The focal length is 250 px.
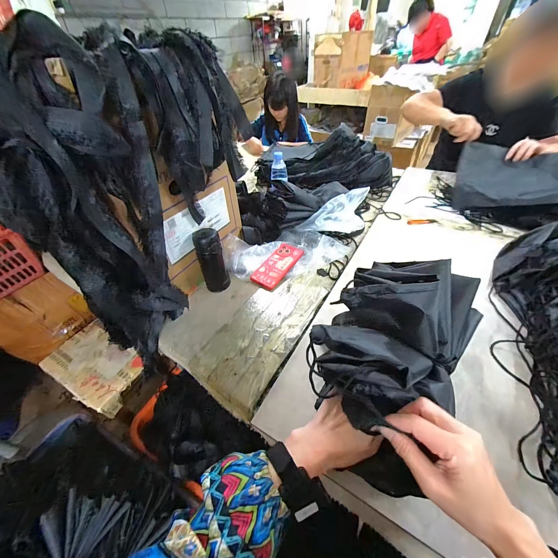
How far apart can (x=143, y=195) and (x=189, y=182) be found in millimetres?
108

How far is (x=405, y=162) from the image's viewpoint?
201.7 cm

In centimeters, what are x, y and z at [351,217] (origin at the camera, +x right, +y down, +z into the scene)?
(22.0, -18.6, 75.4)

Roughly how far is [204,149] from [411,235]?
2.096ft

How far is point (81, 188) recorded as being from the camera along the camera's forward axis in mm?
354

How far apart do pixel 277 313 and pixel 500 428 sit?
0.427 m

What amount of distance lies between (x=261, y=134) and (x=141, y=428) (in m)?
1.525

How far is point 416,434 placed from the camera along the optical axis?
0.244 meters

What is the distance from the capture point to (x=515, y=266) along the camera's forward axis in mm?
582

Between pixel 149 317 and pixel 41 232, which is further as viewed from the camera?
pixel 149 317

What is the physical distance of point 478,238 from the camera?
731mm

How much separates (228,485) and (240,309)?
0.374 metres

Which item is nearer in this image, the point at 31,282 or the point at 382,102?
the point at 31,282

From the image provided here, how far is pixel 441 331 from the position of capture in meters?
0.357

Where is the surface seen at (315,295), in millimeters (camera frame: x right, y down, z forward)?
(90, 40, 613)

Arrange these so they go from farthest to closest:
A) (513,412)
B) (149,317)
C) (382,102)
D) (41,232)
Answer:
(382,102) → (149,317) → (513,412) → (41,232)

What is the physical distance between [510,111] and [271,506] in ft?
4.795

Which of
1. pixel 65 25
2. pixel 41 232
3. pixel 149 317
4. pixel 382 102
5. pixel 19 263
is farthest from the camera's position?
pixel 382 102

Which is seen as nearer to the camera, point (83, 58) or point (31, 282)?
point (83, 58)

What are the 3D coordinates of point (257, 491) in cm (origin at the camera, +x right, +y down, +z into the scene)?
(-2.3, 22.1, 25.9)

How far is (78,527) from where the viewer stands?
19.84 inches

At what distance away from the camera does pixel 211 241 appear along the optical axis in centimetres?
55.8

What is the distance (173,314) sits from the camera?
22.98 inches
